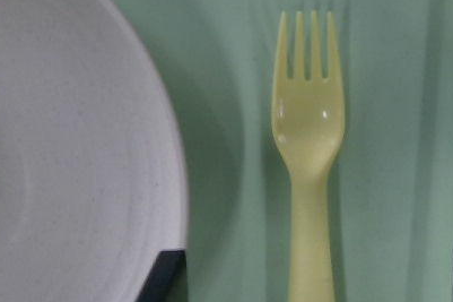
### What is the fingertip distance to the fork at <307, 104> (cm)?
approximately 5.5 cm

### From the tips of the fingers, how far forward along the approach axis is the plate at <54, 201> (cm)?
approximately 3.0 cm

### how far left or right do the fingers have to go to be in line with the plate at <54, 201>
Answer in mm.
left: 94 mm

